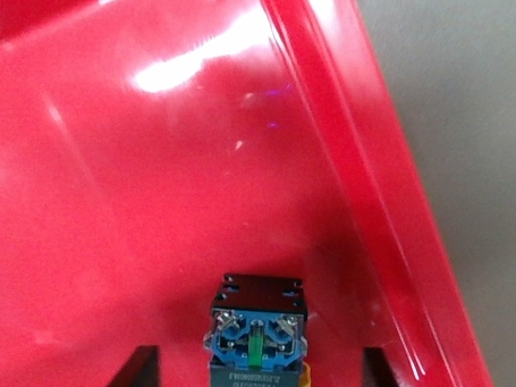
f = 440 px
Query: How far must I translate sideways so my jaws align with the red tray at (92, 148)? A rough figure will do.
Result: Best guess: 6 centimetres to the left.
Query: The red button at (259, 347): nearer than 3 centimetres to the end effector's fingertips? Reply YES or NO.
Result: YES.
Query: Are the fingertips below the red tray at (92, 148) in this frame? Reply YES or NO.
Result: YES.
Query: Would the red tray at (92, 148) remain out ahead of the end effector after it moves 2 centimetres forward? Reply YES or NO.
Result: NO.
